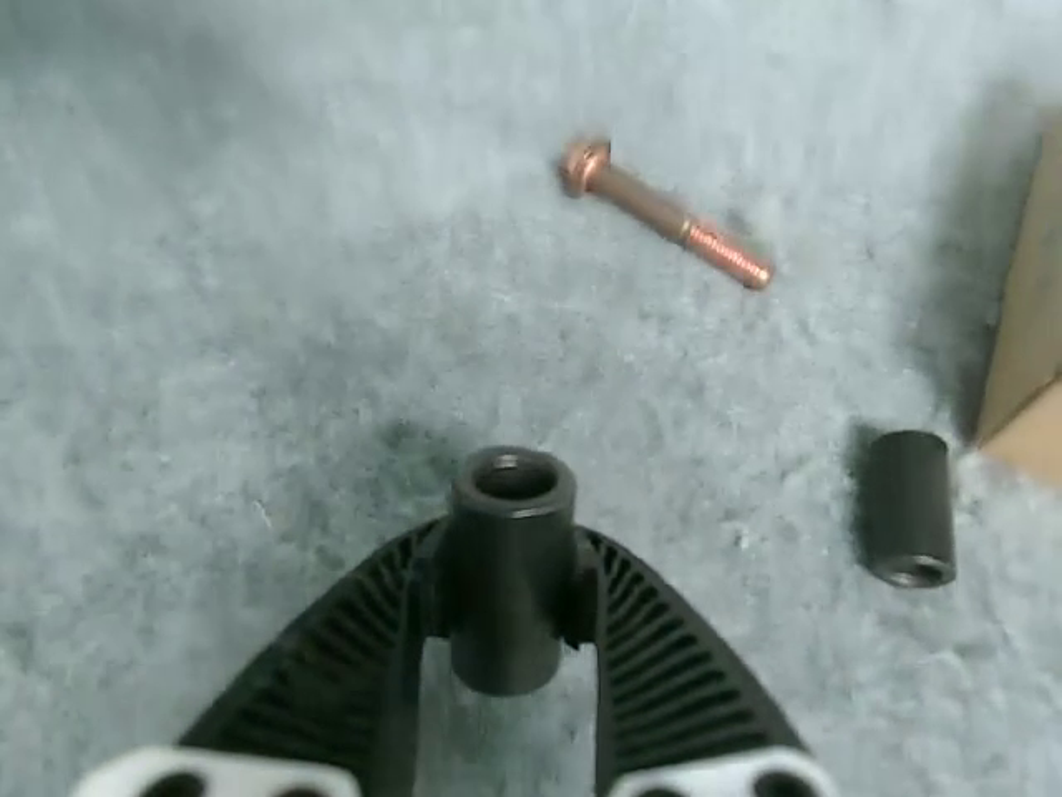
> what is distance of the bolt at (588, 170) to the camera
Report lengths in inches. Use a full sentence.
From the viewpoint of this photo, the bolt at (588, 170) is 9.2 in away.
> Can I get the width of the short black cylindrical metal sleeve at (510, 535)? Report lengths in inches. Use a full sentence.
Edge to edge, the short black cylindrical metal sleeve at (510, 535) spans 0.8 in.
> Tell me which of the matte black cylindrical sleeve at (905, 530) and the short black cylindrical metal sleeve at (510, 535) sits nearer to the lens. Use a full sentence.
Of the matte black cylindrical sleeve at (905, 530) and the short black cylindrical metal sleeve at (510, 535), the one in front from the camera's view is the short black cylindrical metal sleeve.
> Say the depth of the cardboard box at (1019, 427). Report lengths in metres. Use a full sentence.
The estimated depth of the cardboard box at (1019, 427) from the camera is 0.182 m.
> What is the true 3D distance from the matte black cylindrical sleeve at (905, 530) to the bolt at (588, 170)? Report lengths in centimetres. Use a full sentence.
The direct distance between the matte black cylindrical sleeve at (905, 530) and the bolt at (588, 170) works out to 13.7 cm.
